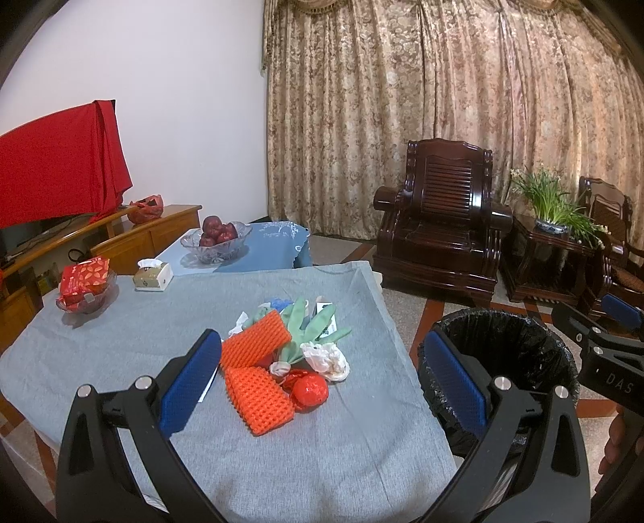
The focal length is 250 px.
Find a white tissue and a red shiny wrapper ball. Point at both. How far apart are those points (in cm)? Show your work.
White tissue: pixel (325, 358), depth ≈ 33.5 cm
Red shiny wrapper ball: pixel (309, 393), depth ≈ 30.7 cm
Difference in the image plane ≈ 4.8 cm
Depth difference = 33.5 - 30.7 = 2.8 cm
Distance = √(difference in the image plane² + depth difference²) = √(4.8² + 2.8²) = 5.6 cm
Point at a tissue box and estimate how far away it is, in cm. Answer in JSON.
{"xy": [148, 278], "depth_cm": 60.3}
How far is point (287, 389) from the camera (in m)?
0.331
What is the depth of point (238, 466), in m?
0.222
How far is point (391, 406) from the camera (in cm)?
30.4
